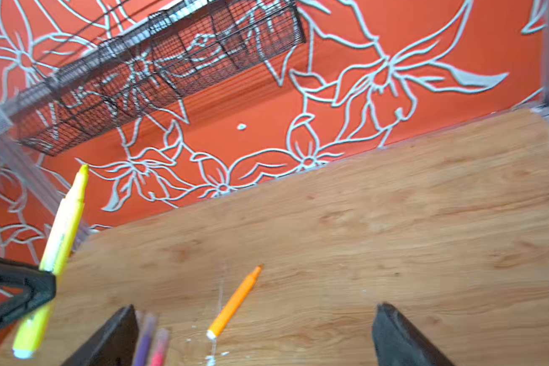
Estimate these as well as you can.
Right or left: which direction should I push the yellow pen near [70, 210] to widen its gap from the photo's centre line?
Left.
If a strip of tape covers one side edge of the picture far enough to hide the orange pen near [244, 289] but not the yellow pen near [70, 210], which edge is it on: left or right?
Right.
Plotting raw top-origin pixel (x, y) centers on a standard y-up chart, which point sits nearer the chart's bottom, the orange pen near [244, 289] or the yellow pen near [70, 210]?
The yellow pen.
